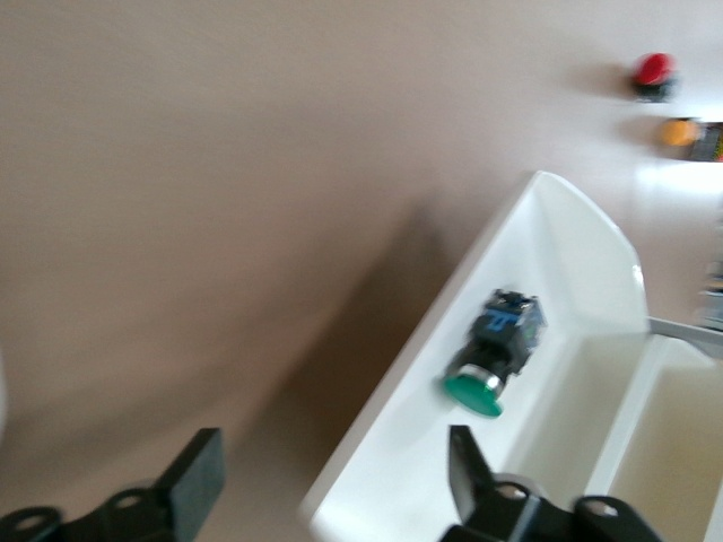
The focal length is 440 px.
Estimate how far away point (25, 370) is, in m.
0.191
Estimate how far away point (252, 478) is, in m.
0.289
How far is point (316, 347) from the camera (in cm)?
30.3
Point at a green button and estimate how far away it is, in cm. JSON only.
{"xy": [463, 388], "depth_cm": 26.7}
